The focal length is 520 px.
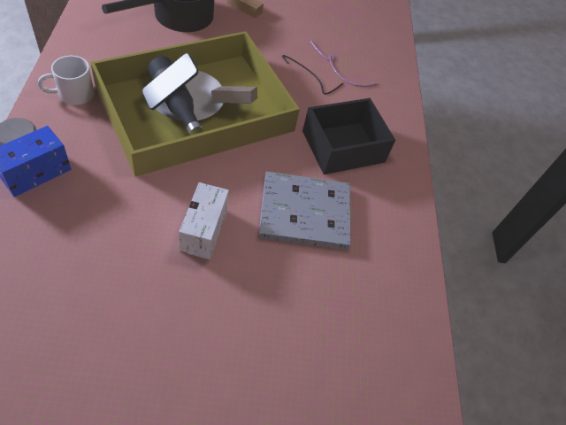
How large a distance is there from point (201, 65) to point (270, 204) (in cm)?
48.0

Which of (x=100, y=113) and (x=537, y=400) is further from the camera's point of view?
(x=537, y=400)

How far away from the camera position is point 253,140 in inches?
48.10

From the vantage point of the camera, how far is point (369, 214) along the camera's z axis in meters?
1.157

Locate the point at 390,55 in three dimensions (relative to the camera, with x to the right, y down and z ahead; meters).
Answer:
(0.312, -0.455, 1.496)

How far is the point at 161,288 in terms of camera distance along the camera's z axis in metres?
0.987

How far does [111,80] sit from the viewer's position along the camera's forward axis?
126.1 centimetres

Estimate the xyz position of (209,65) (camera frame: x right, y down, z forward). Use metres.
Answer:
(-0.194, -0.385, 1.357)

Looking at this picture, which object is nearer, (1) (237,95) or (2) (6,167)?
(2) (6,167)

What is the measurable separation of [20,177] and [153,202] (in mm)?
261

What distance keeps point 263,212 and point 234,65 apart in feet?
1.597

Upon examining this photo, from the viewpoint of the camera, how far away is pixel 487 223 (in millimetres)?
2375

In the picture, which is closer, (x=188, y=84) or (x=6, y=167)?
(x=6, y=167)

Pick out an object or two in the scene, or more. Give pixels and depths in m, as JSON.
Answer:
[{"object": "box", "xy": [234, 95], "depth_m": 1.190}, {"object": "mug", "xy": [70, 87], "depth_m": 1.174}, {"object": "bottle", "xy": [179, 98], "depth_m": 1.161}]

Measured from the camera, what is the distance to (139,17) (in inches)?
56.50

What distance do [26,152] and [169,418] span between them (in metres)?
0.585

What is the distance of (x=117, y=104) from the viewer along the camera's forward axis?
4.049ft

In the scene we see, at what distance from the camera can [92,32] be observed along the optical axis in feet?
4.504
